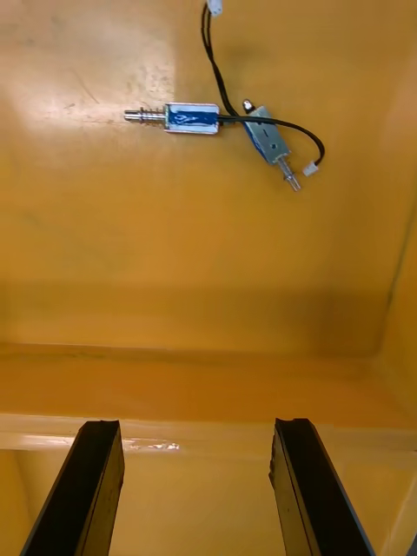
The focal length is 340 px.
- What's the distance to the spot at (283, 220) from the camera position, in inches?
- The depth is 8.7 in.
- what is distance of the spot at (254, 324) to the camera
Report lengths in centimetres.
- The depth is 25.1 cm.
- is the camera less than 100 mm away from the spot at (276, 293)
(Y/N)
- N.
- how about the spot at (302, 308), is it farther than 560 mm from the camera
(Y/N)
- N.
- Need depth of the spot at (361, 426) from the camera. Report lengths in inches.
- Approximately 8.0 in.
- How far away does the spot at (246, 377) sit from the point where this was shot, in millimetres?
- Roughly 240 mm from the viewpoint.
